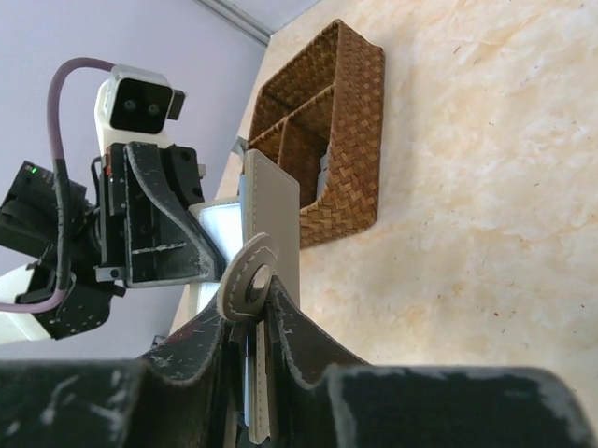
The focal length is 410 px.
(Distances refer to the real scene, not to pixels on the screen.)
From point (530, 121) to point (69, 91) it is 74.3 cm.
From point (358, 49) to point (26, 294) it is 44.9 cm.
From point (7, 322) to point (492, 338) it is 40.8 cm.
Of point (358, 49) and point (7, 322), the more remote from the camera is point (358, 49).
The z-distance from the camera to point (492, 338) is 31.1 cm.
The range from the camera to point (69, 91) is 72.2 cm.
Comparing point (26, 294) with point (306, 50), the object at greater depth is point (306, 50).
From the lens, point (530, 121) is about 34.9 cm away.
